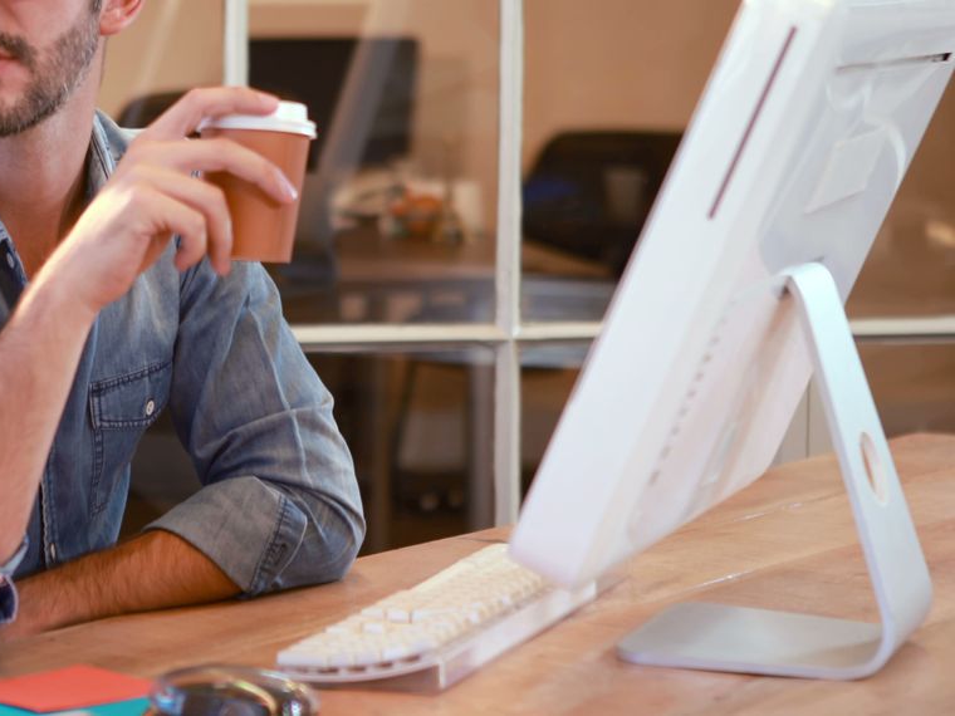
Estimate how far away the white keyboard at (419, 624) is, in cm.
199.6
